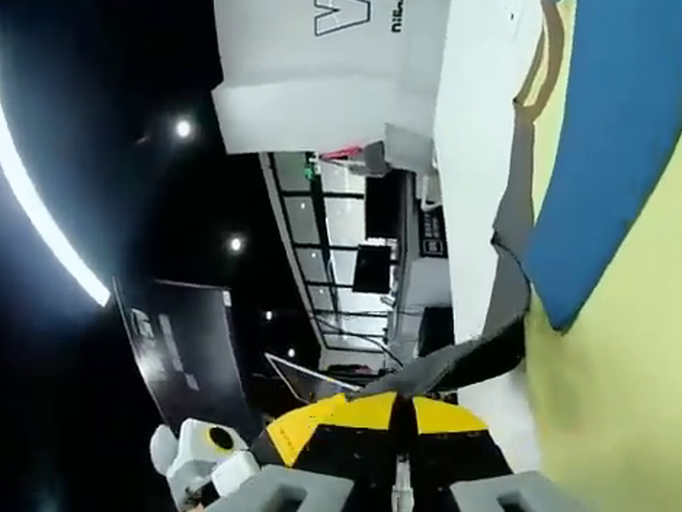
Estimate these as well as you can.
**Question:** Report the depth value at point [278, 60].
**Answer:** 228.2 centimetres

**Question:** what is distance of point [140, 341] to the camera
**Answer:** 64.8 centimetres

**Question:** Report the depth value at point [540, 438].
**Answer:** 17.3 centimetres

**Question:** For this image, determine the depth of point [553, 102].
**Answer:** 17.8 centimetres

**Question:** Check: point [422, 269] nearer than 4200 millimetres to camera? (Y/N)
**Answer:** Y

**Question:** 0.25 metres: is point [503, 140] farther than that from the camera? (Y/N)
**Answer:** Y

